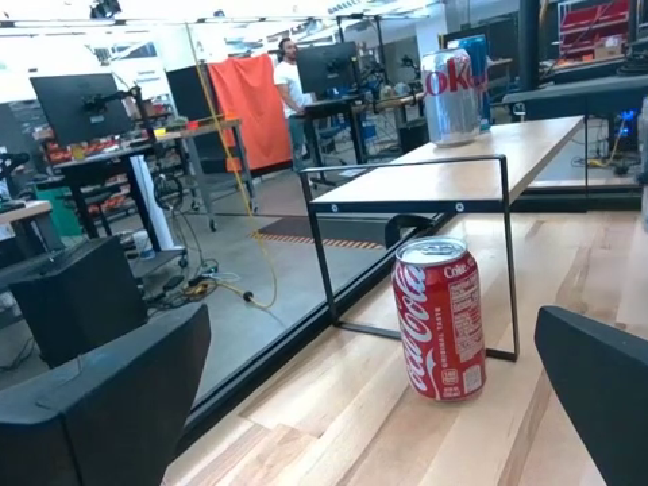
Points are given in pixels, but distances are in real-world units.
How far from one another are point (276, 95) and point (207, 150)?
1106 mm

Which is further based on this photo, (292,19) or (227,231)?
(292,19)

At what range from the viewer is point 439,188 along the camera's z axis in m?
0.384

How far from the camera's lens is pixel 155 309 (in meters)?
2.950

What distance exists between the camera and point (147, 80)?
15.355 feet

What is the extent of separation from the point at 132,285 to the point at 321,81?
112.51 inches

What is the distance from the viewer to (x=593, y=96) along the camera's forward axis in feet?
2.386

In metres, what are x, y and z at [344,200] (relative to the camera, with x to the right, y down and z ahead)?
(0.020, -0.041, 0.427)

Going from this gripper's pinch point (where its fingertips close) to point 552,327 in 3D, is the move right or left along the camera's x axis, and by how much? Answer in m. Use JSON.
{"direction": "right", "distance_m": 0.040}

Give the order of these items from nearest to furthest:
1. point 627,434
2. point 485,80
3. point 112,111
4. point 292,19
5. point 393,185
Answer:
point 627,434 < point 393,185 < point 485,80 < point 112,111 < point 292,19

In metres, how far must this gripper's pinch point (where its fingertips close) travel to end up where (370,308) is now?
0.414

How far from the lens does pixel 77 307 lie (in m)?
2.123

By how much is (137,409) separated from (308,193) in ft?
1.267

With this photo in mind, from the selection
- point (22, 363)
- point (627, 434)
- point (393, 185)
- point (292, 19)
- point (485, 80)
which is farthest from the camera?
point (292, 19)

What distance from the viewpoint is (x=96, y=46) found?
14.650ft

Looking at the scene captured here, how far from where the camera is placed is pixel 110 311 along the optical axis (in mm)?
2361

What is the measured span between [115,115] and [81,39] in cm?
200.7

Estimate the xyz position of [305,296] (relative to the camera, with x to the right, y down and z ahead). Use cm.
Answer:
(-10.8, 31.5, 258.8)

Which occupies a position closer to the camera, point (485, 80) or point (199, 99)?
point (485, 80)

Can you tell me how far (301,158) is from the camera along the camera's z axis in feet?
16.799

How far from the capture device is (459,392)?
33.5 centimetres

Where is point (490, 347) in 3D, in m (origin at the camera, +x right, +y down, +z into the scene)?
(0.154, 0.097, 0.399)

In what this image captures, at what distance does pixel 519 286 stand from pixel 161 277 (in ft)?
11.063

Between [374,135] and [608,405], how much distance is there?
5207 millimetres

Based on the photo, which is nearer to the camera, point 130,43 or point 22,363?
point 22,363

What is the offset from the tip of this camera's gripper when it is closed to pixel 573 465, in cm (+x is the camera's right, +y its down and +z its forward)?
(14.5, 12.0, 15.9)

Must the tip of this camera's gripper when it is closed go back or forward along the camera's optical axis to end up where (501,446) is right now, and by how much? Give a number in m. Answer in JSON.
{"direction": "forward", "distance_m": 0.186}
